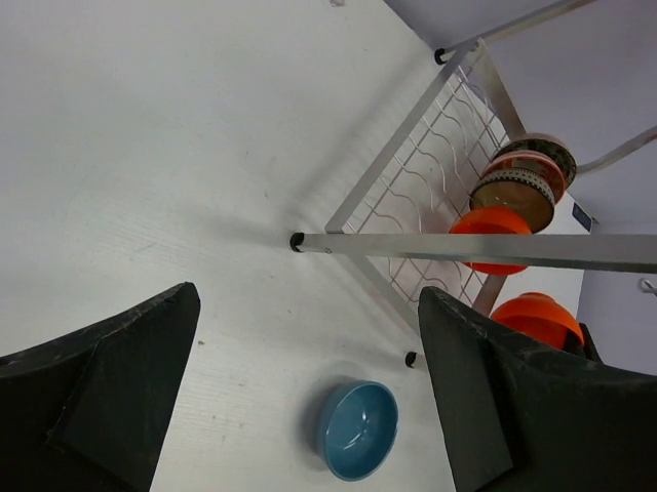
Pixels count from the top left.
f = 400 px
[request] How much more must the gripper move forward for its fingers to be level with the dish rack near column 391, row 224? Answer in cm. Round it. Say it as you would aloud.
[reply] Twenty-seven centimetres
[request] How far ahead of your fingertips is the blue bowl near column 356, row 429, counting only the way the gripper faces? Answer in cm. Round it. Say it as you would aloud.
[reply] Seven centimetres
[request] Compute the distance from the fingertips to the orange bowl near column 535, row 315. Answer in cm. Round it. Say it as you would aloud.
[reply] Forty-two centimetres
[request] Side offset from my fingertips to the dish rack near column 391, row 224? Answer in cm. Round it. Say it as you would aloud.
[reply] Nine centimetres right
